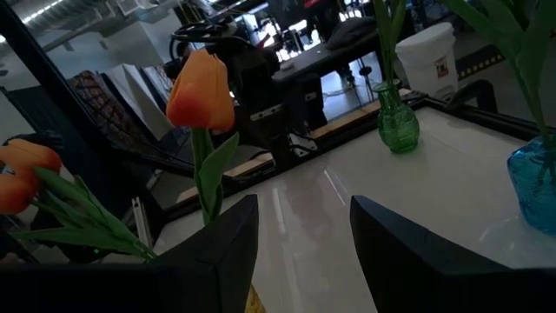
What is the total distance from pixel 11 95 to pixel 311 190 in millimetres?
3422

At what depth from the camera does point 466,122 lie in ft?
1.781

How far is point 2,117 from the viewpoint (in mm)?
2558

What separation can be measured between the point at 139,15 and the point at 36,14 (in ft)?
4.404

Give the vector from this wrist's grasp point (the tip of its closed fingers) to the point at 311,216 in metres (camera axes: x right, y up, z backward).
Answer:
(0.044, -0.084, -0.390)

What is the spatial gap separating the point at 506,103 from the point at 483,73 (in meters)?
0.747

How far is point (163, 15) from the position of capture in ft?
15.778

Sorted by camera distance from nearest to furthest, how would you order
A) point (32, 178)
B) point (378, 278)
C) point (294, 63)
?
point (378, 278) → point (32, 178) → point (294, 63)

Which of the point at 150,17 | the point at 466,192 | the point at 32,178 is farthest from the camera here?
the point at 150,17

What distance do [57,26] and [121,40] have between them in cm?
82.2

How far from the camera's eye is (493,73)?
257.6 cm

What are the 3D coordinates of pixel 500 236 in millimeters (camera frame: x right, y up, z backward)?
(250, -89, -317)

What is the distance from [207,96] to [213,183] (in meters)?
0.065

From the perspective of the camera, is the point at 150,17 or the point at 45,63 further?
the point at 150,17

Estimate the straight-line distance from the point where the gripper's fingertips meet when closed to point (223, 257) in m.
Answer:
0.053

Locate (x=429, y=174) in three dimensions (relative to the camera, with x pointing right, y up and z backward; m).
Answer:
(0.244, -0.027, -0.460)

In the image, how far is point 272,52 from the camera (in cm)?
41.3

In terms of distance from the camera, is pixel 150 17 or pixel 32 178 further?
pixel 150 17

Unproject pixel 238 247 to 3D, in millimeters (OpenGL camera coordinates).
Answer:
(-11, -23, -73)

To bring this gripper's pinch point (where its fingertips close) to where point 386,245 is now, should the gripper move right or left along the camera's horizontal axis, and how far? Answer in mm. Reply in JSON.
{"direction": "right", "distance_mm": 19}

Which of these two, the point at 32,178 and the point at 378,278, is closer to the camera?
the point at 378,278

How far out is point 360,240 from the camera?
0.095 metres

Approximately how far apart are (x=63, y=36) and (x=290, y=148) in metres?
5.191

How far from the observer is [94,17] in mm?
4375

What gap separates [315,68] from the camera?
3.409 ft

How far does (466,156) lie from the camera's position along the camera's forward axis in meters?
0.457

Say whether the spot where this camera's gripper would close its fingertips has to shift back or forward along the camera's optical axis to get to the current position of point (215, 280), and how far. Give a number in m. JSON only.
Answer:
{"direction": "back", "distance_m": 0.053}
